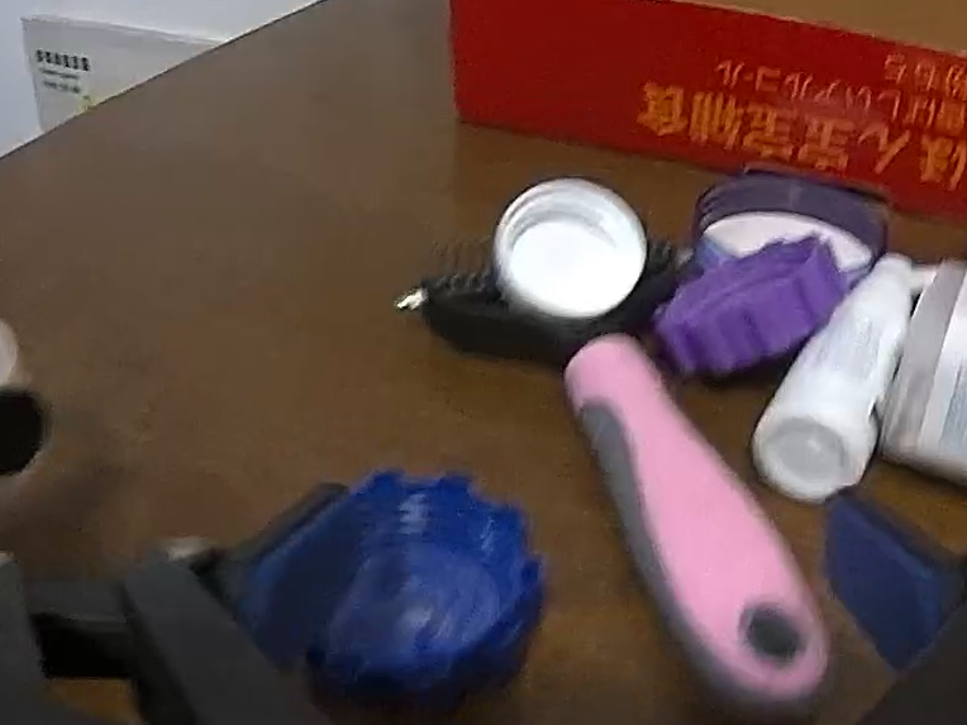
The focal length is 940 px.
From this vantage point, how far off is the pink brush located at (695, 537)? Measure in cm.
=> Looks like 18.9 cm.
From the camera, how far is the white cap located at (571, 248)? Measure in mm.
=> Approximately 259 mm.
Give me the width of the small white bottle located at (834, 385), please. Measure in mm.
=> I'd say 24 mm.
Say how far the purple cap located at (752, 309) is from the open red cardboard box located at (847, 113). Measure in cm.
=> The distance is about 13.8 cm.
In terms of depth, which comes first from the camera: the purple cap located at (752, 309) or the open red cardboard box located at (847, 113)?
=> It looks like the purple cap is nearer.
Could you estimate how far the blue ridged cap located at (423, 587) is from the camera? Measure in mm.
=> It's 174 mm away.
